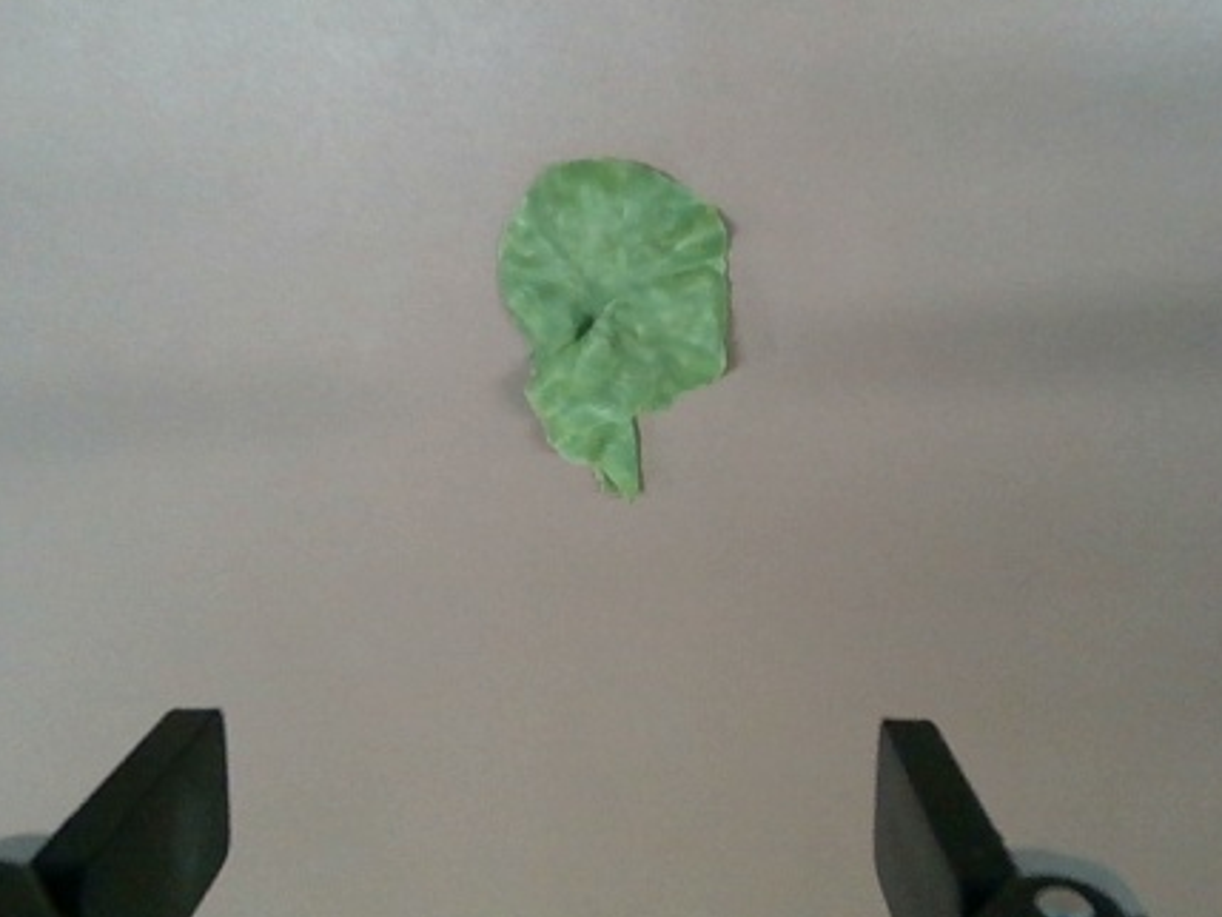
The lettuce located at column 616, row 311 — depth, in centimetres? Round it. 47 cm
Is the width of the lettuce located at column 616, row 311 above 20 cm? no
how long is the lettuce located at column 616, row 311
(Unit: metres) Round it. 0.15 m
